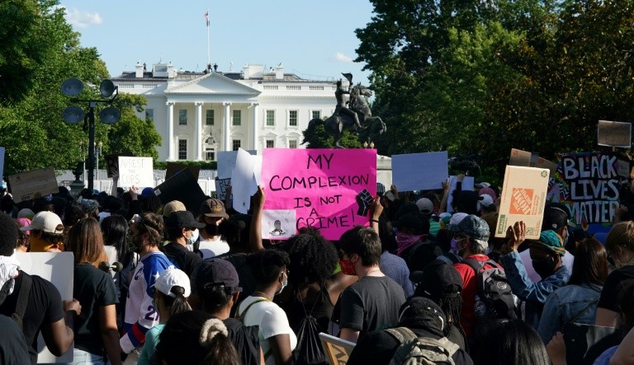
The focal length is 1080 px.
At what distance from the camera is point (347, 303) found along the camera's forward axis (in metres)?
5.11

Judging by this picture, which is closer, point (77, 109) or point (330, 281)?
point (330, 281)

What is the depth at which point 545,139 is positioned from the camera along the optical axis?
22.2 metres

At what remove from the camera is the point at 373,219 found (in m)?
7.01

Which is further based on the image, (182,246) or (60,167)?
(60,167)

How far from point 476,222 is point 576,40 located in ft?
54.5

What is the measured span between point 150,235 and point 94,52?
43.5 meters

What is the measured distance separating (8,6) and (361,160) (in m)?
7.74

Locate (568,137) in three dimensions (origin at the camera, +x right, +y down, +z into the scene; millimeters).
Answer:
(5084, -918, 21859)

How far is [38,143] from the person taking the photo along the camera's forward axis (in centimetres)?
3950

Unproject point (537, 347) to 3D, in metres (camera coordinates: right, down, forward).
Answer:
(0.74, 0.56, 3.63)

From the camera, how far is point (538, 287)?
18.9 ft

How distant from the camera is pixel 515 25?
4622 cm

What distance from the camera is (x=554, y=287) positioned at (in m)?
5.84

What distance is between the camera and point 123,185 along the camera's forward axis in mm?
18469

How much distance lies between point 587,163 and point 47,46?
27.0ft

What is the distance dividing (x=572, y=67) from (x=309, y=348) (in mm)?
17859

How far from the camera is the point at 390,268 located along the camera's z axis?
6996 mm

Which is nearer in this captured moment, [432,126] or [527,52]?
[527,52]

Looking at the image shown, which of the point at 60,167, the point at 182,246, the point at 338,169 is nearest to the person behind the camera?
the point at 182,246

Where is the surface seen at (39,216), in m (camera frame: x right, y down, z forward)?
(-1.63, 0.20, 6.34)

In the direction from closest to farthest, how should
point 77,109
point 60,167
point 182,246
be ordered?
point 182,246
point 77,109
point 60,167

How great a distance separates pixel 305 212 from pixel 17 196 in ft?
30.1
